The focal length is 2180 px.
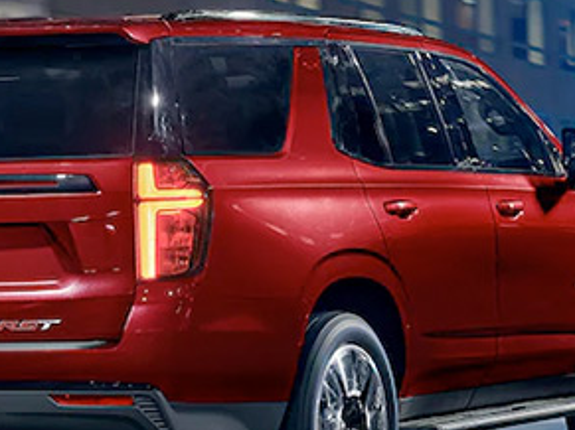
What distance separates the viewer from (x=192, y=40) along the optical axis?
7693mm

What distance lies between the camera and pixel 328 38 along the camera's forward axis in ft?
27.5

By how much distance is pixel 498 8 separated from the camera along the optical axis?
165 feet

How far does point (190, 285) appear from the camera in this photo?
722 centimetres

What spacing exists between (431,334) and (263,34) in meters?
1.42

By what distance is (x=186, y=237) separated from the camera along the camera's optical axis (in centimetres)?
725

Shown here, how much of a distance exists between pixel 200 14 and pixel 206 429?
156cm

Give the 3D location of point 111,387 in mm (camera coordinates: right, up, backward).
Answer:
(-577, -568, -7127)

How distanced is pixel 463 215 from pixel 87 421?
226 centimetres

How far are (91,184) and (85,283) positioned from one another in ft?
1.08

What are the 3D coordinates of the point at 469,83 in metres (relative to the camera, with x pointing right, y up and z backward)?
(0.78, 0.57, -9.44)

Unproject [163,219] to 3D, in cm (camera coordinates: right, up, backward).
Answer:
(-41, -2, -722)

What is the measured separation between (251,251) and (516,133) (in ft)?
8.81

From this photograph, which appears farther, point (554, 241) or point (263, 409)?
point (554, 241)

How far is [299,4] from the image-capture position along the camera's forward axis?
40.8 m

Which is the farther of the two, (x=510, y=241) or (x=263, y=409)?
(x=510, y=241)

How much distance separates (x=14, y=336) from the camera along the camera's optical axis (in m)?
7.18

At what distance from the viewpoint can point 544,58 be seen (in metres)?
52.1

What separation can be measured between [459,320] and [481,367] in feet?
1.09

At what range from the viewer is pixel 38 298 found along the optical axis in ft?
23.5

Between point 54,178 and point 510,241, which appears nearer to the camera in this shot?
point 54,178
